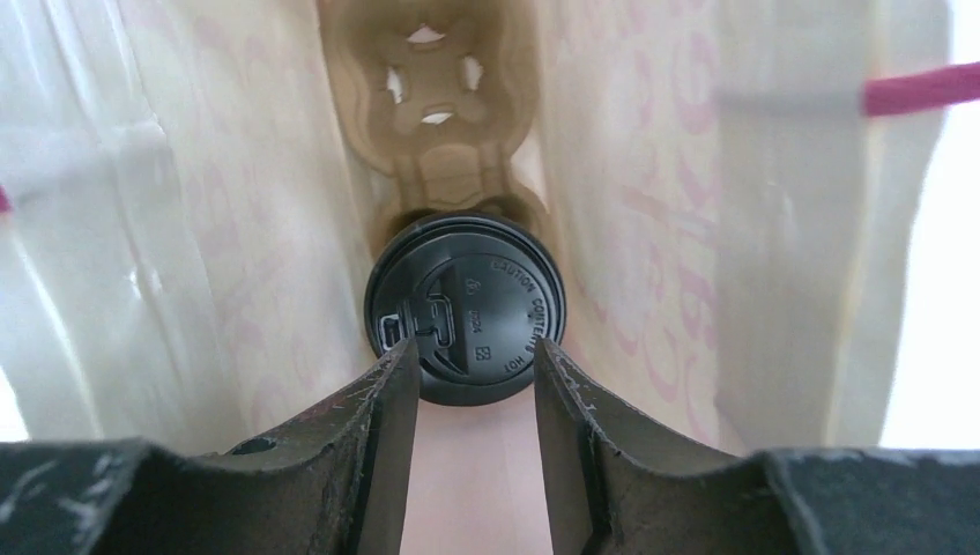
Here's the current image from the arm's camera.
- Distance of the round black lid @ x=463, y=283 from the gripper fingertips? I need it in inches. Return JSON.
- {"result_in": 1.4}
